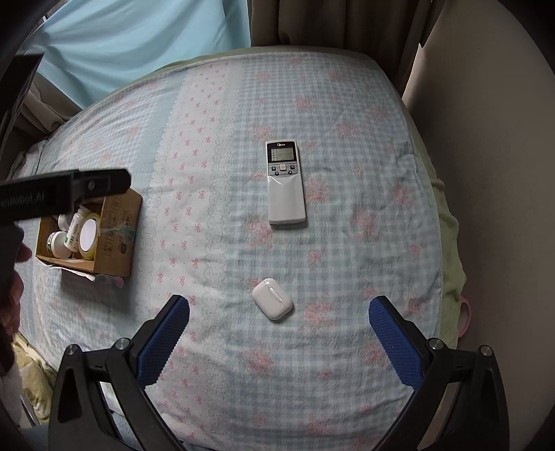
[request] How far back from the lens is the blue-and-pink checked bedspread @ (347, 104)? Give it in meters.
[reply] The camera is 0.381 m from the blue-and-pink checked bedspread @ (347, 104).
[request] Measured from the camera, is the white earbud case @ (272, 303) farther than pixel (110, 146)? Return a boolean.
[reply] False
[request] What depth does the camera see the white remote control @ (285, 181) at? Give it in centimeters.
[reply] Its depth is about 33.0 cm.
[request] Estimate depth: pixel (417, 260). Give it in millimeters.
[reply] Somewhere near 290 mm.
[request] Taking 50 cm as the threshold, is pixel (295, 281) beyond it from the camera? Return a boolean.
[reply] False
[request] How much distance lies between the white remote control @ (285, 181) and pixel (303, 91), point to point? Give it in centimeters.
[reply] That's roughly 25.4 cm.
